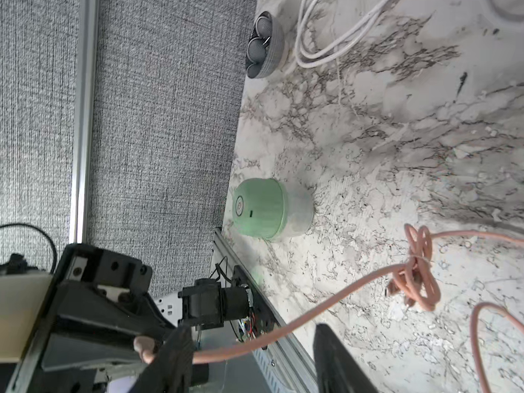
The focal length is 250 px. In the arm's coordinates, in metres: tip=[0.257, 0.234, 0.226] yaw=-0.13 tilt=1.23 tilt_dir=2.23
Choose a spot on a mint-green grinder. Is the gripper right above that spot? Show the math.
Mint-green grinder: at (262, 207)
Where the gripper would land: (518, 307)
Gap right in the picture ≈ -0.217 m
Gap up in the picture ≈ 0.104 m
Picture right, in the arm's axes = (cos(yaw), sin(yaw)) = (cos(-0.13), sin(-0.13)) = (0.992, -0.130)
Picture up, in the arm's axes = (-sin(yaw), cos(yaw)) = (0.130, 0.992)
Move = gap right · picture right + gap up · picture up = -0.217 · (0.992, -0.130) + 0.104 · (0.130, 0.992) = (-0.202, 0.131) m
New position = tip + move = (0.257, 0.234) + (-0.202, 0.131) = (0.055, 0.365) m
Length of the move = √((-0.202)² + 0.131²) = 0.241 m
Lined up (within 0.02 m)? 0.241 ≥ 0.02, so no
